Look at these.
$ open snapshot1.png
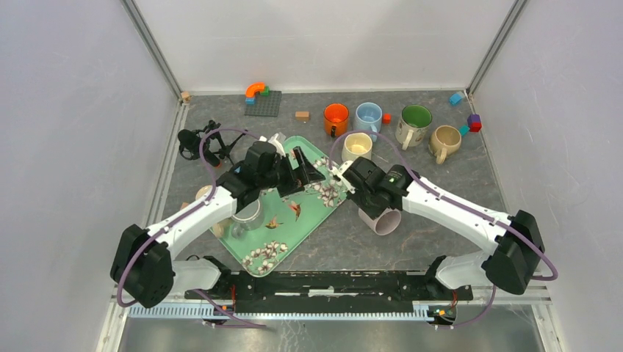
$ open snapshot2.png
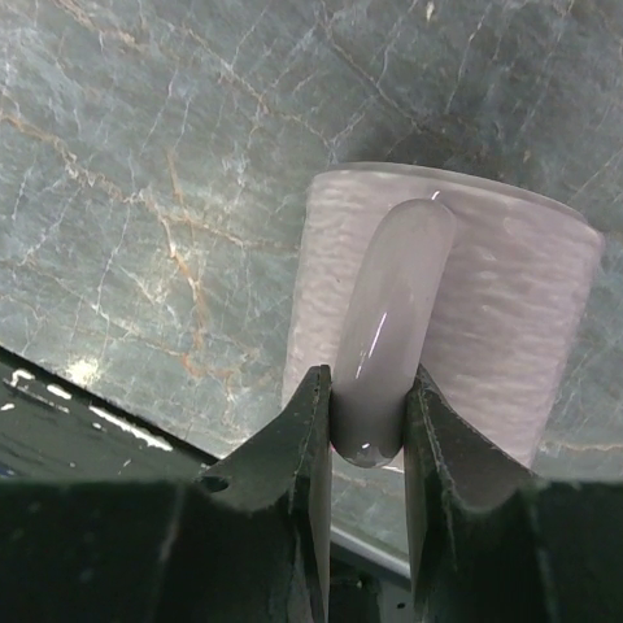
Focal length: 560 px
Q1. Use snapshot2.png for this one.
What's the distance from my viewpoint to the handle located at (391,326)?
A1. about 124 mm

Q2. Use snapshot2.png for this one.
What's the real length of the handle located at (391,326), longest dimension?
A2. about 62 mm

